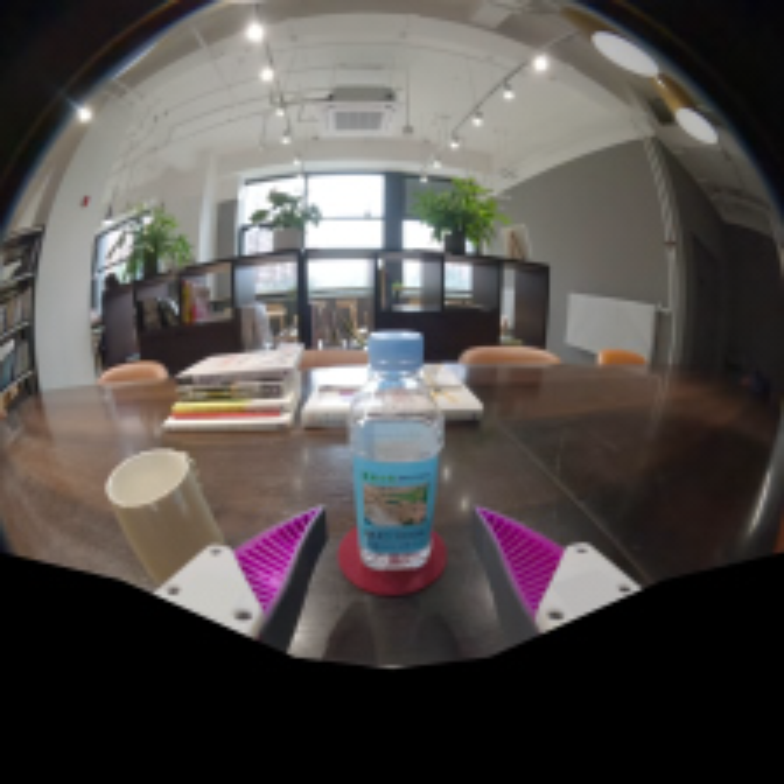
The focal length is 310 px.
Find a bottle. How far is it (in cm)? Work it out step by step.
Pixel: (397, 428)
Edge pixels: (351, 451), (439, 451)
Size in pixels = 439 − 351 = 88 px
Real size ≈ 5.1 cm
Distance = focal length × real size / size in pixels = 310 × 5.1 / 88 = 18.0 cm
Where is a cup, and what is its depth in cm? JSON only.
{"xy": [169, 477], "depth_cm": 18.2}
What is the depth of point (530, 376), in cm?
75.3
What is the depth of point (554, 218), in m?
3.572
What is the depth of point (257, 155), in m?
4.264
